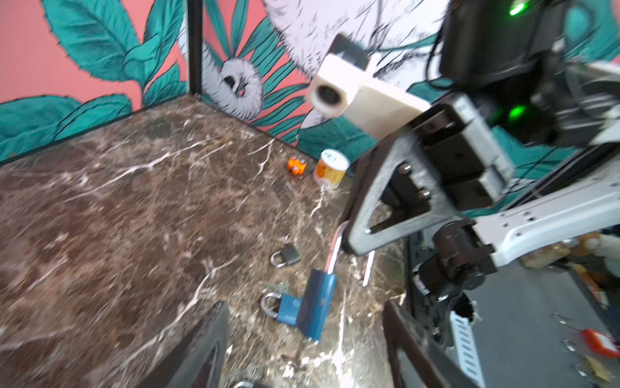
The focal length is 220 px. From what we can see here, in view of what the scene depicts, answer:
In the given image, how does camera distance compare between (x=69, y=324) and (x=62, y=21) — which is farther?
(x=62, y=21)

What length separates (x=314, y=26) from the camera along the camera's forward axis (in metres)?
0.536

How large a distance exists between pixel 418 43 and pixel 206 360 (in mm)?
619

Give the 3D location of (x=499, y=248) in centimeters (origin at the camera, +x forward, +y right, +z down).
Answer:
(32.0, 28.9, 8.4)

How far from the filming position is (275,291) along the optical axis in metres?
0.348

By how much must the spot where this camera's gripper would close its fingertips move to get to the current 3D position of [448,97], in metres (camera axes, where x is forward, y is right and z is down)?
(0.044, 0.093, -0.104)

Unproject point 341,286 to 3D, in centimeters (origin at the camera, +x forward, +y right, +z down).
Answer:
(38.9, 6.8, 16.7)

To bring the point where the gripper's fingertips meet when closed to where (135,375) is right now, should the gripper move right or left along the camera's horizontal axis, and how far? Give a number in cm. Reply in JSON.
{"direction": "left", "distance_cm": 18.3}

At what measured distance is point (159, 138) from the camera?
496 mm

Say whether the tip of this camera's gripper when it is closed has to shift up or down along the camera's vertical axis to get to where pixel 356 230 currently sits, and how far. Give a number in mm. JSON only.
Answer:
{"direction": "up", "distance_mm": 26}

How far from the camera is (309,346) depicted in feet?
1.019

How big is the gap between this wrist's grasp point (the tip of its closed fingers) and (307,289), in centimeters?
4.0

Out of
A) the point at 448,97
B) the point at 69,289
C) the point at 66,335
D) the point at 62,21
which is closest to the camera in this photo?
the point at 448,97

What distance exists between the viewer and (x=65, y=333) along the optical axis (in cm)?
24.4

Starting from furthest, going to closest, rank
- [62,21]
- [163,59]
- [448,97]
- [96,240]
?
[163,59] → [62,21] → [96,240] → [448,97]

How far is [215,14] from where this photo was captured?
59.3 centimetres

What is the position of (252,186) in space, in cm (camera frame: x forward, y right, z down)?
(48.6, -11.5, -0.1)

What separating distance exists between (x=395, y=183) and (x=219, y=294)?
291 millimetres

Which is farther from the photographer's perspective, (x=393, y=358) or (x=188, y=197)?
(x=188, y=197)

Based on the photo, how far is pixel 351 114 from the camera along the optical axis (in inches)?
7.29

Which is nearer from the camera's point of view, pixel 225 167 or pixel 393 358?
pixel 393 358

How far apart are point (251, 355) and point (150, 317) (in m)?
0.137

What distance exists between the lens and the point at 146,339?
0.261 metres

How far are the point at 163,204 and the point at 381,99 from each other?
1.290 ft

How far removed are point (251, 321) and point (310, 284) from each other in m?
0.228

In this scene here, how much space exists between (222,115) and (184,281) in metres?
0.462

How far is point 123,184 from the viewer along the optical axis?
39.1cm
